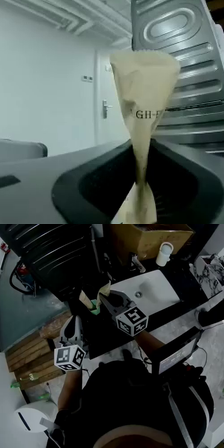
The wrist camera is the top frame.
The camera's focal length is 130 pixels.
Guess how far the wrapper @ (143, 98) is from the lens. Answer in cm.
8.3 centimetres
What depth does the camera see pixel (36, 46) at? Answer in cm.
165.2 centimetres
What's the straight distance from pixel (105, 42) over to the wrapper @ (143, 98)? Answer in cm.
275.6 centimetres
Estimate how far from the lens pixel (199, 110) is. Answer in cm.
52.4 centimetres
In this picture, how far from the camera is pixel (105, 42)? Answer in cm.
247.8 centimetres
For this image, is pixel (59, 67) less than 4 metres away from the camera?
Yes
